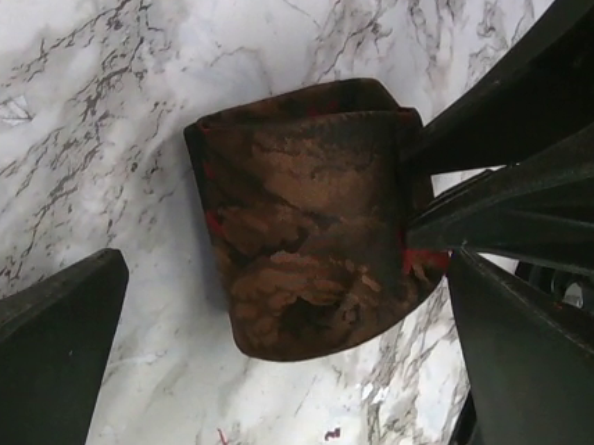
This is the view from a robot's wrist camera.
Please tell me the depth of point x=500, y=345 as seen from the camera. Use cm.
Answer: 11.1
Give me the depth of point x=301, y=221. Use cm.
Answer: 16.0
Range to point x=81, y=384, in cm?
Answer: 12.4
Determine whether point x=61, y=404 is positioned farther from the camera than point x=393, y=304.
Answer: Nope
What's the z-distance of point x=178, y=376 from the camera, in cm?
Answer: 19.3
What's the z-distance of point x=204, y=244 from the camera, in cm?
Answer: 19.6
